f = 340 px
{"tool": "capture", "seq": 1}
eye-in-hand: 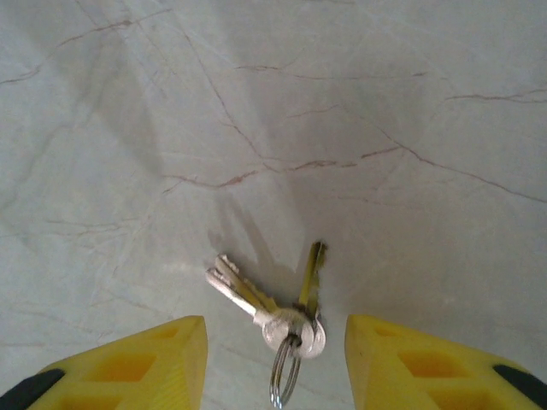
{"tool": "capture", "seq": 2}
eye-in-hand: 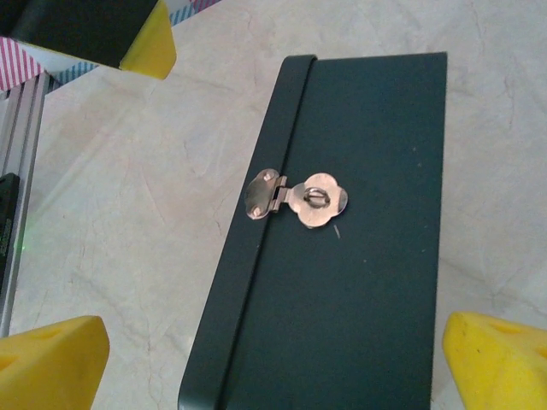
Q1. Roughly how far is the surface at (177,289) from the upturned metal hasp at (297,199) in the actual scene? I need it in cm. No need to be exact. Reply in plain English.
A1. Approximately 19 centimetres.

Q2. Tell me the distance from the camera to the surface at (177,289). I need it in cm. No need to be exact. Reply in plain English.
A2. Approximately 28 centimetres.

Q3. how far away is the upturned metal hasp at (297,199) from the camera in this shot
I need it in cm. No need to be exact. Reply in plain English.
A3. It's roughly 13 centimetres from the lens.

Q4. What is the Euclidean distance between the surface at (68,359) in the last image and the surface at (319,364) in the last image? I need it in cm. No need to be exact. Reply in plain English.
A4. Just about 7 centimetres.

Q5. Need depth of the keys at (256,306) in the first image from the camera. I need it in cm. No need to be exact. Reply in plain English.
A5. Maybe 11 centimetres.

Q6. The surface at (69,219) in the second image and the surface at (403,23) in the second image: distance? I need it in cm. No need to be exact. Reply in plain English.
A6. 41 centimetres

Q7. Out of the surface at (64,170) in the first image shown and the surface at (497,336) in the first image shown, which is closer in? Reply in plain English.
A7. Looks like the surface at (497,336) in the first image shown.

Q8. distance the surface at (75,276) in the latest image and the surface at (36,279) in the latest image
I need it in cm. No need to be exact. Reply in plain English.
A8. About 5 centimetres.

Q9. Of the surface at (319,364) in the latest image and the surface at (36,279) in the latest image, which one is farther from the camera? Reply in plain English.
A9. The surface at (36,279) in the latest image sits farther back.

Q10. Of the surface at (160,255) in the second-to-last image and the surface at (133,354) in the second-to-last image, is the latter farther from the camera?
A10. Nope

